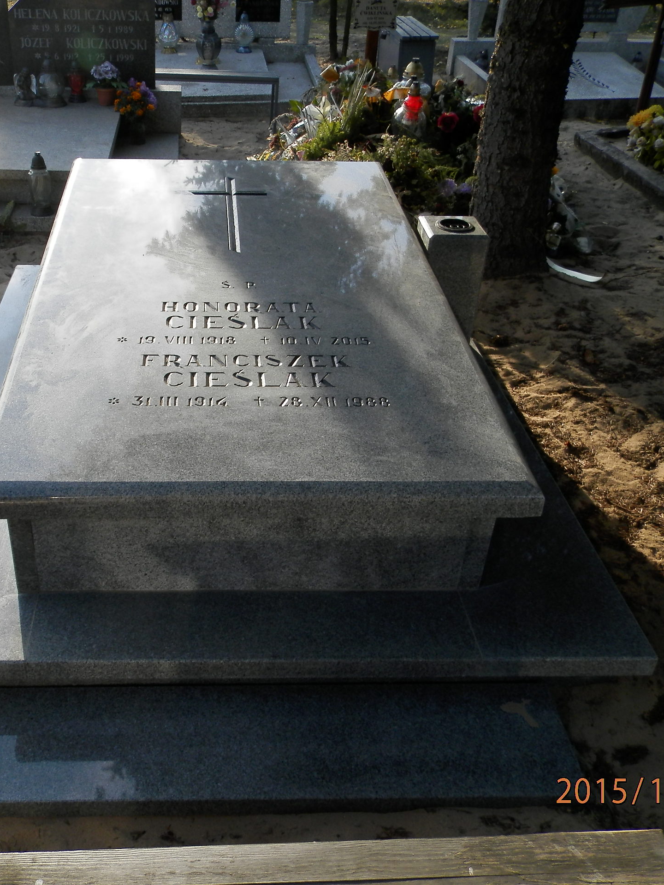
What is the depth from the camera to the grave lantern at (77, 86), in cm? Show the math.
Edges: (74, 65), (77, 102)
Physical size across the line of sight ≈ 21.3 cm
Apparent size = √((77 - 74)² + (102 - 65)²) = 37 px
Focal length ≈ 850 px
Distance = focal length × physical size / apparent size = 850 × 21.3 / 37 = 489.3 cm
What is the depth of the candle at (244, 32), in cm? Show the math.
Edges: (243, 11), (249, 53)
Physical size across the line of sight ≈ 35.4 cm
Apparent size = √((249 - 243)² + (53 - 11)²) = 42 px
Distance = focal length × physical size / apparent size = 850 × 35.4 / 42 = 716.4 cm
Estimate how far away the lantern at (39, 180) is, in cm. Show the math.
Edges: (38, 151), (44, 216)
Physical size across the line of sight ≈ 28.8 cm
Apparent size = √((44 - 38)² + (216 - 151)²) = 65 px
Distance = focal length × physical size / apparent size = 850 × 28.8 / 65 = 376.6 cm
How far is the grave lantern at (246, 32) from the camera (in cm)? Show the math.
Edges: (244, 11), (249, 53)
Physical size across the line of sight ≈ 35.6 cm
Apparent size = √((249 - 244)² + (53 - 11)²) = 42 px
Distance = focal length × physical size / apparent size = 850 × 35.6 / 42 = 720.5 cm
